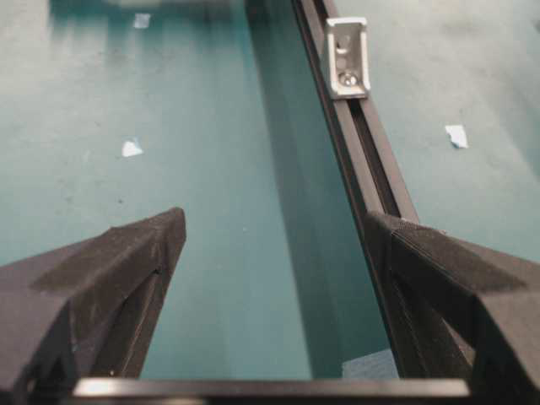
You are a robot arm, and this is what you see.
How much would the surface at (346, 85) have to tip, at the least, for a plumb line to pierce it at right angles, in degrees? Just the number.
5
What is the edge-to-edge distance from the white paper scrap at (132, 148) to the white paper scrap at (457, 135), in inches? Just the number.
7
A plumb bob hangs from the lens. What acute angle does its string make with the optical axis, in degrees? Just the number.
41
